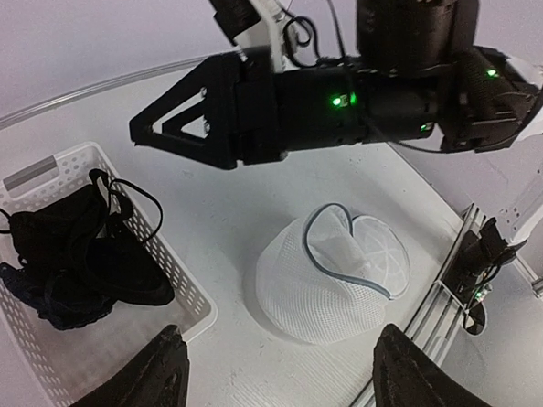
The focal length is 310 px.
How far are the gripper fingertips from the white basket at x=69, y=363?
roughly 0.344 m
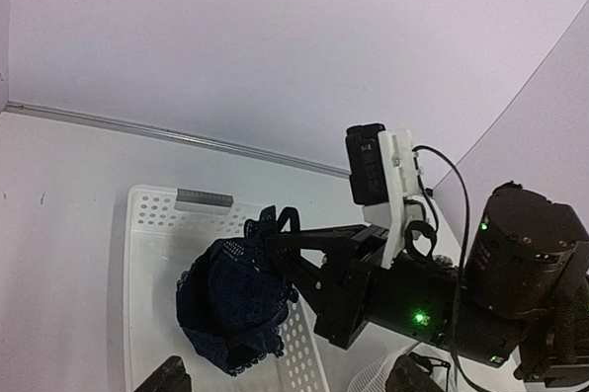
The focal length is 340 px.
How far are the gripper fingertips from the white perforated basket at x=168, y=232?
roughly 0.414 m
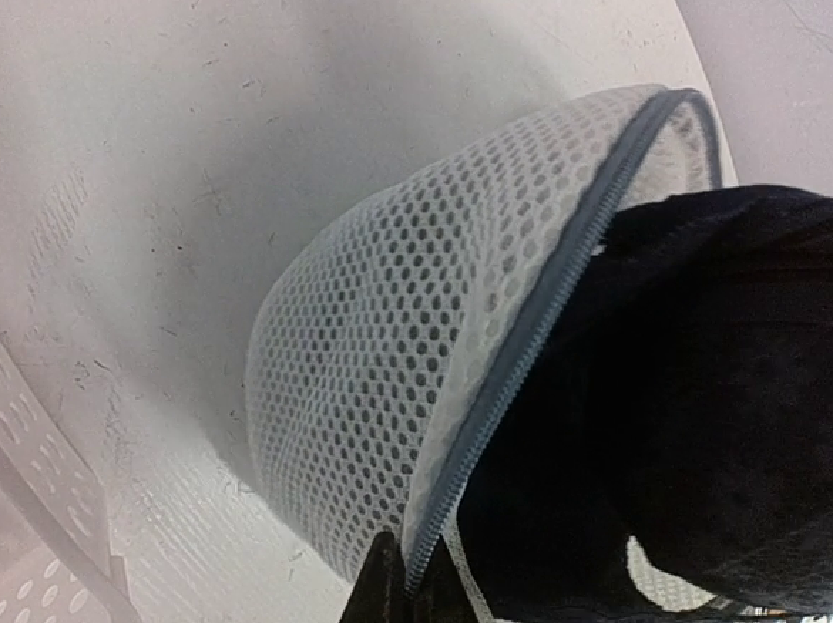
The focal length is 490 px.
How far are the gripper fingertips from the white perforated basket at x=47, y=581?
roughly 0.150 m
